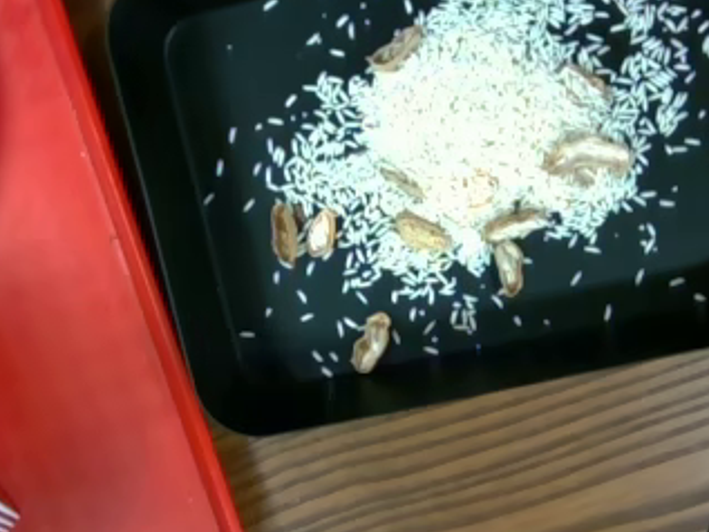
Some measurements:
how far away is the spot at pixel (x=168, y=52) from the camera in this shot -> 310 mm
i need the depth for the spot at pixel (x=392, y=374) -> 317 mm
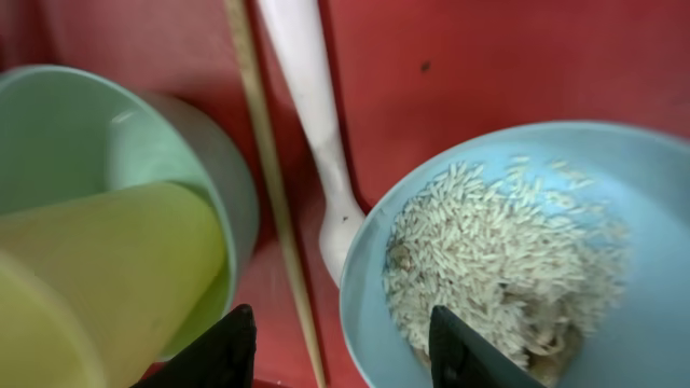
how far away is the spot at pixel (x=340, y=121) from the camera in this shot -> 149 mm
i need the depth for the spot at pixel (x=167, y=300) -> 123 mm
